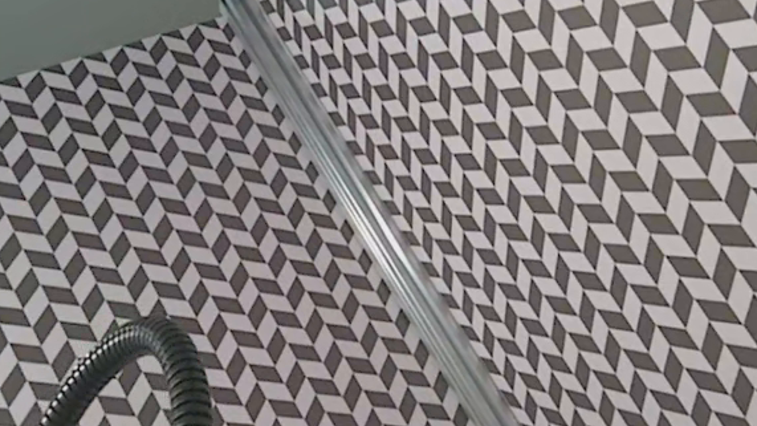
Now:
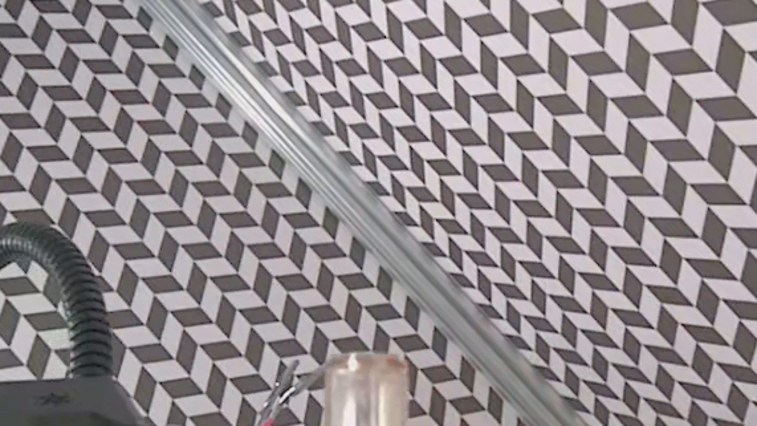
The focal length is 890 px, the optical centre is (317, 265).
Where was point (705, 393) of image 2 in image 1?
out of view
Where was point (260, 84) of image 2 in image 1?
[401, 249]
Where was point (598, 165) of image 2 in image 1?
[705, 399]
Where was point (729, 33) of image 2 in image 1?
out of view
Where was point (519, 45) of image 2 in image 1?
[649, 278]
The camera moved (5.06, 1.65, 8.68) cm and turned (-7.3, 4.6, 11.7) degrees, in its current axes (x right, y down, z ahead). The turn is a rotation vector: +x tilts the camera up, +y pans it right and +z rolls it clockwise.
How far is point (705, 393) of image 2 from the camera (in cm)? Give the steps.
Match in image 1: out of view, so can't triangulate
Estimated depth ≈ 70.2 cm
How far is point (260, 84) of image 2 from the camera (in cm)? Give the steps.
Match in image 1: (401, 249)
Lens distortion: small, but non-square pixels can throw off triangulation
Estimated depth ≈ 85.8 cm
